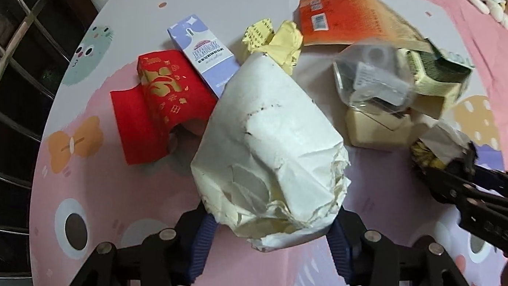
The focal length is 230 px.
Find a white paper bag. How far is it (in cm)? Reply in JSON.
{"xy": [268, 144], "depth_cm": 8.2}
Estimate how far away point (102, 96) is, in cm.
21.5
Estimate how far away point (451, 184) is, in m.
0.13
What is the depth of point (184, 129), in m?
0.20
